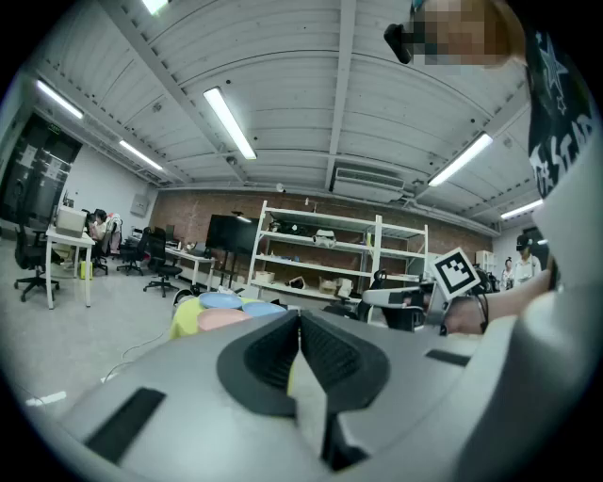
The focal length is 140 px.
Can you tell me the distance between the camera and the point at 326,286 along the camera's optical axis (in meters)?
2.05

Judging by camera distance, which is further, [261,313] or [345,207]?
[345,207]

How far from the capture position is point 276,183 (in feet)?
11.03

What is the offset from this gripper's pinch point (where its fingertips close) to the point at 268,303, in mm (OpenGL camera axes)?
(-198, -341, -726)

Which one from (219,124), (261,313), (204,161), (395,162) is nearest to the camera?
(261,313)

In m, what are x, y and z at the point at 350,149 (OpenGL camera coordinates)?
(0.828, 1.451, -1.938)

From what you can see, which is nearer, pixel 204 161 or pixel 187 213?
pixel 204 161

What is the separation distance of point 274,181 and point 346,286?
281.3cm

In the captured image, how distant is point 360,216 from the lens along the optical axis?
2856 millimetres

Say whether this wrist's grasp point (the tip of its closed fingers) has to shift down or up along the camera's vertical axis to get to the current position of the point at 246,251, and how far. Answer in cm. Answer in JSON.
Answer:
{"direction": "down", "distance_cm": 14.9}

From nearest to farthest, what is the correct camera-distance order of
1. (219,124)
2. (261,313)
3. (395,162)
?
(261,313), (219,124), (395,162)

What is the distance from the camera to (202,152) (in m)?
2.36

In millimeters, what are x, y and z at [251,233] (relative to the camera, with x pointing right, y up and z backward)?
(-872, 127, -2534)

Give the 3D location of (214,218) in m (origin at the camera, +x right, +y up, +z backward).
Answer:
(-1.742, 0.456, -2.675)

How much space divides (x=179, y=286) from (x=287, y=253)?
2.50 meters

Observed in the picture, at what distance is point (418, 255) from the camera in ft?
6.59

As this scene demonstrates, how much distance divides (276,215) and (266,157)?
1.16 metres

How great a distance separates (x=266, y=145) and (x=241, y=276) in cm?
260.1

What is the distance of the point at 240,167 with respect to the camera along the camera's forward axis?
112.64 inches

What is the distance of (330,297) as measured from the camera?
201.9 cm

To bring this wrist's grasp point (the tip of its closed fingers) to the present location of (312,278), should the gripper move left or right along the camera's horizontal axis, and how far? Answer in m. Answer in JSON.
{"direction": "right", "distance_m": 0.262}

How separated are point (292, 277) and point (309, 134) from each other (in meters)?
2.50

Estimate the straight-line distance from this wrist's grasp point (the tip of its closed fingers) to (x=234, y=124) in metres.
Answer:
2.05

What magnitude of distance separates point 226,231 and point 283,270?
136.6 cm

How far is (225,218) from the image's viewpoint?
2.64 meters

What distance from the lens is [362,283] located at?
99.87 inches
